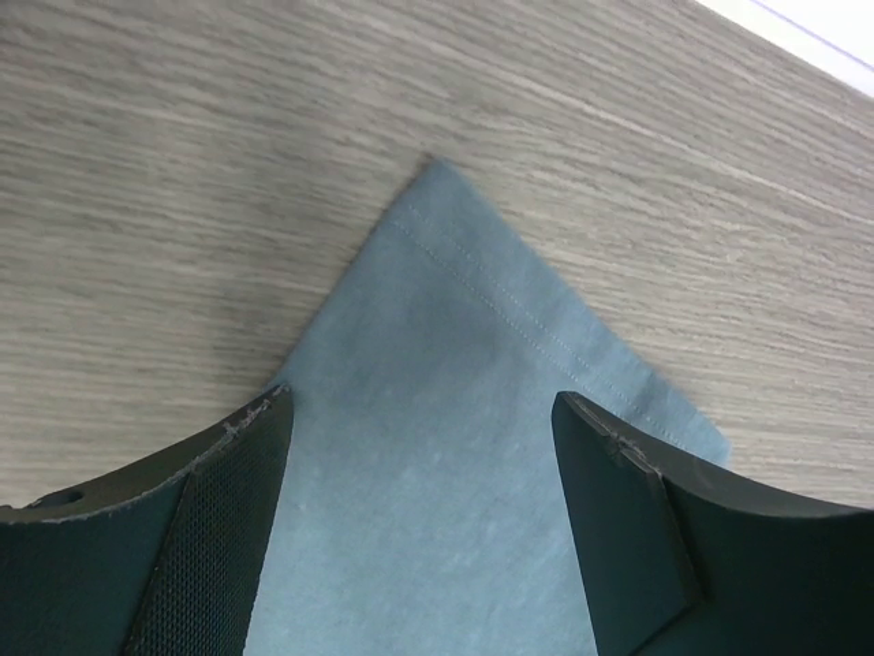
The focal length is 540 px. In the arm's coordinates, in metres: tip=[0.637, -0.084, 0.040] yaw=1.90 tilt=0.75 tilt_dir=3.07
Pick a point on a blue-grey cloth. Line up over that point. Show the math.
Blue-grey cloth: at (419, 540)
Spot straight below the gripper: (407, 380)
Offset right in the image ≈ 0.004 m
Offset up in the image ≈ -0.057 m
Image right, in the arm's axes = (cos(yaw), sin(yaw)) = (cos(1.90), sin(1.90)) = (-0.323, 0.946)
Image up, in the arm's axes = (-sin(yaw), cos(yaw)) = (-0.946, -0.323)
Move = offset right × image right + offset up × image up = 0.004 × (-0.323, 0.946) + (-0.057) × (-0.946, -0.323) = (0.053, 0.022) m
Target = tip + move = (0.637, -0.084) + (0.053, 0.022) = (0.690, -0.062) m
Length of the move = √(0.053² + 0.022²) = 0.057 m
Lined up before the move (within 0.02 m)? 0.057 ≥ 0.02, so no
